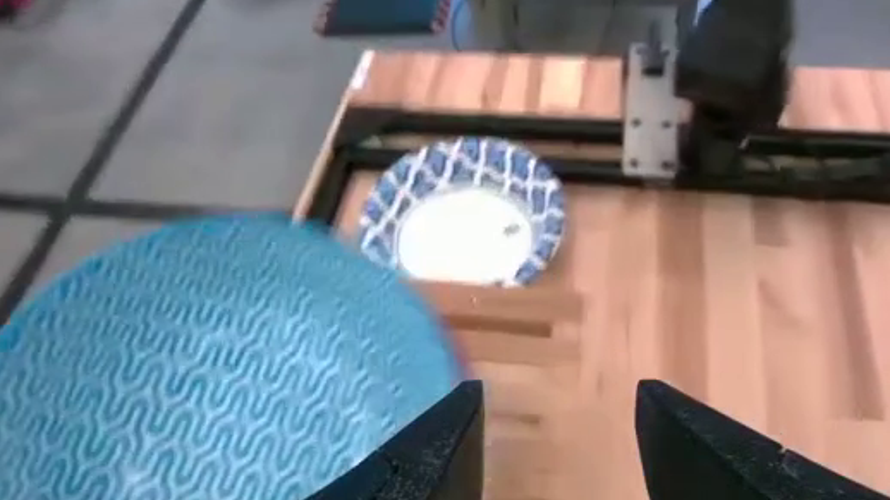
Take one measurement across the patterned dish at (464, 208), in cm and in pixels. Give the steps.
Physical size ≈ 18.4 cm
Opposite edges: (368, 201), (565, 218)
Size in pixels = √((565 − 368)² + (218 − 201)²) = 198 px
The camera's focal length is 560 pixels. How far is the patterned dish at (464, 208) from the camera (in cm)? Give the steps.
Distance from the camera = focal length × physical size ÷ size in pixels = 560 × 18.4 ÷ 198 = 52.0 cm
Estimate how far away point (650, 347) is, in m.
0.473
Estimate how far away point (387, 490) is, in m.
0.064
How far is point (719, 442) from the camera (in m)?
0.077
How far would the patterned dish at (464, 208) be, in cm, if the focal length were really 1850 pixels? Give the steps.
Distance from the camera = focal length × physical size ÷ size in pixels = 1850 × 18.4 ÷ 198 = 171.9 cm
